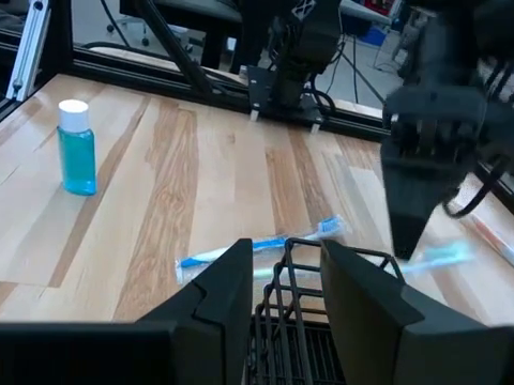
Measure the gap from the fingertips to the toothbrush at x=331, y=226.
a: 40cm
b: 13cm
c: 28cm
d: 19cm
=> c
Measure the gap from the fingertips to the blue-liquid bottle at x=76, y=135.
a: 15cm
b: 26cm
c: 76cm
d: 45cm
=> b
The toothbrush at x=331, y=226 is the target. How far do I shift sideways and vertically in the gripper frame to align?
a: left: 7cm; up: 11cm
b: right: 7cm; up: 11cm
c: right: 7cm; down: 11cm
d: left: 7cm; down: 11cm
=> c
